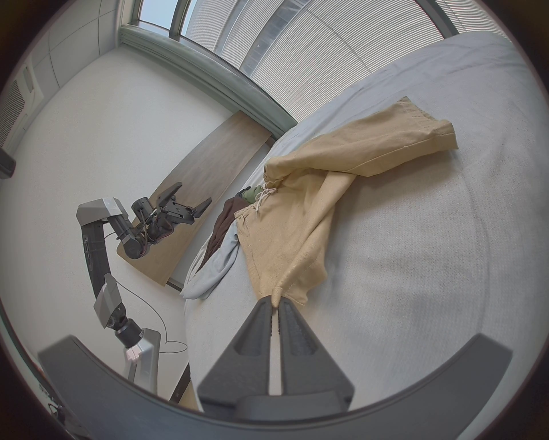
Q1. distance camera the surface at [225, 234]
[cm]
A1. about 50 centimeters

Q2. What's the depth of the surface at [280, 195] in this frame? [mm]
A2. about 382 millimeters

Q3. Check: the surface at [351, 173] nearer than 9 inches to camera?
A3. yes

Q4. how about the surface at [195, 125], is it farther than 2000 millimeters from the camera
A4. no

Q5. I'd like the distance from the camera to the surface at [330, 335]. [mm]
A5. about 110 millimeters

